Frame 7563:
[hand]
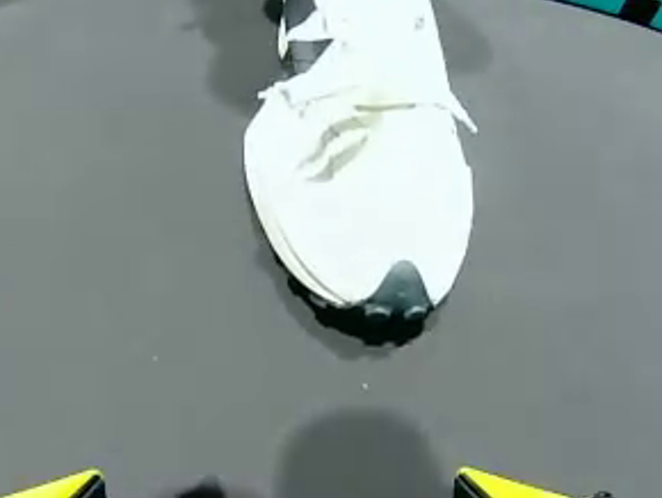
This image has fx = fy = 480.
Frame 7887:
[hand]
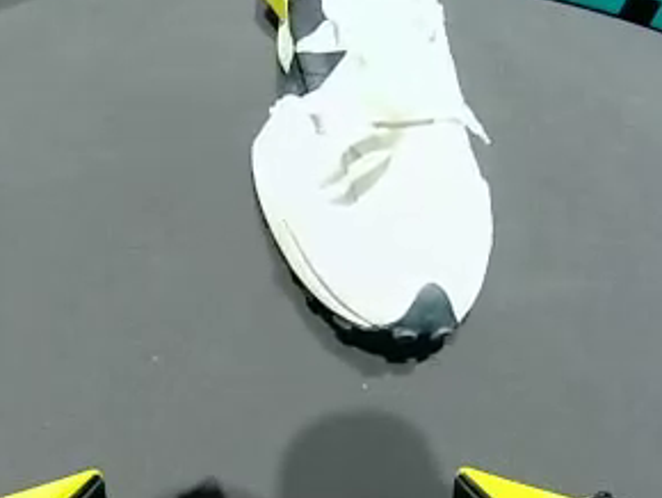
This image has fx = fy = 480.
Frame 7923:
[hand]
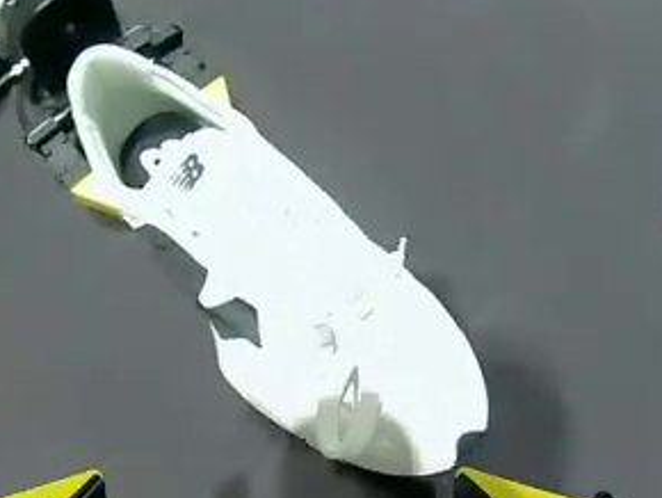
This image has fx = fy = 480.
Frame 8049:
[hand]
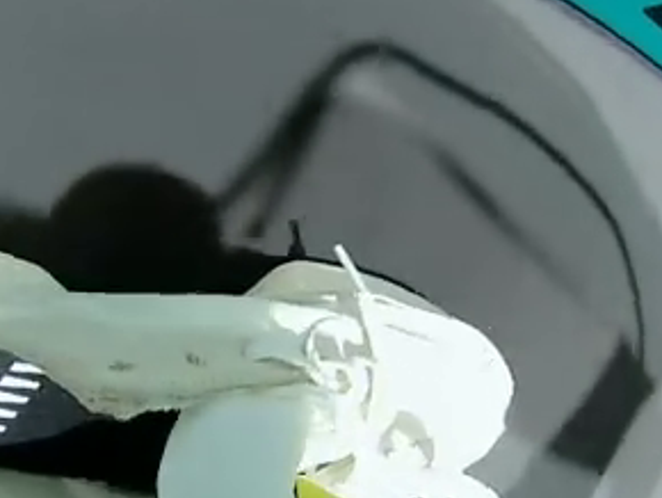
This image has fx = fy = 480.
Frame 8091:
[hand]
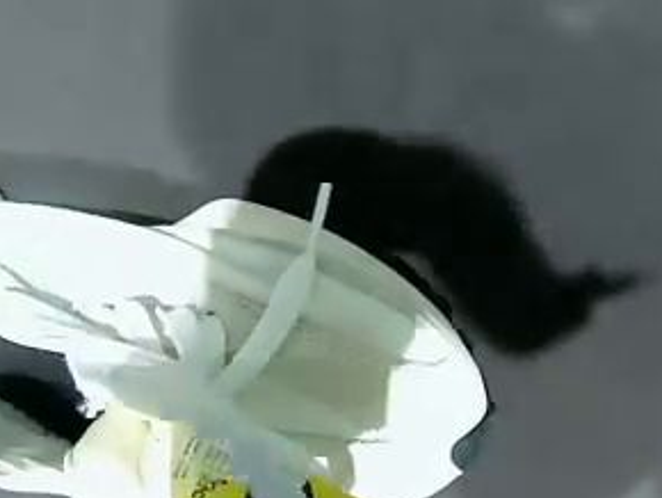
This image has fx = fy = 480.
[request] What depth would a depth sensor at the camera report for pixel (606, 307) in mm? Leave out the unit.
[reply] 186
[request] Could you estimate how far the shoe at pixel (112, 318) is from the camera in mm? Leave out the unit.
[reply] 139
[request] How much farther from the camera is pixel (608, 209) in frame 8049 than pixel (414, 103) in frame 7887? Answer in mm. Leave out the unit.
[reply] 81
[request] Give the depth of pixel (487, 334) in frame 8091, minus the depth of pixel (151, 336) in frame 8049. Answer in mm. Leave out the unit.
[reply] 55
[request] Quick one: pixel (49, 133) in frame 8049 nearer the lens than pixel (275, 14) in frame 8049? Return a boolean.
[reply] true
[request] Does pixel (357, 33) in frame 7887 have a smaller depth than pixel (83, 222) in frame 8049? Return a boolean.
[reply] false
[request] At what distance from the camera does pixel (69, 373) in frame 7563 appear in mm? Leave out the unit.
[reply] 203
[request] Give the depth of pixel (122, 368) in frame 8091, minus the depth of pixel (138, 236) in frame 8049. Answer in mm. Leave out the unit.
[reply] -52
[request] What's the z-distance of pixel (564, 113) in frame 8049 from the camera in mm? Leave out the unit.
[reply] 272
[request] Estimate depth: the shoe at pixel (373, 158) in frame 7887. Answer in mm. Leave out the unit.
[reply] 216
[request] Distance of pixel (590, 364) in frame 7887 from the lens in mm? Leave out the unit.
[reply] 234
